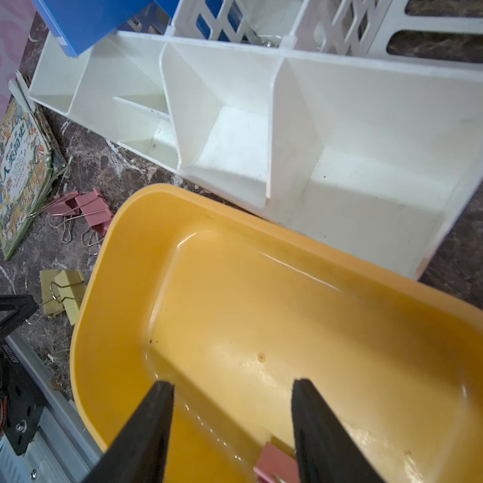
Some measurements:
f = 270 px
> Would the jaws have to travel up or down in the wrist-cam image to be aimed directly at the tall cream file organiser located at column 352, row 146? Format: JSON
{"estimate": "up"}
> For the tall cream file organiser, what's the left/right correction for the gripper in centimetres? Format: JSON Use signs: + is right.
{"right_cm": 7.7}
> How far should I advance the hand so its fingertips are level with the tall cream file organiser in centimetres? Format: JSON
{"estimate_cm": 11.4}
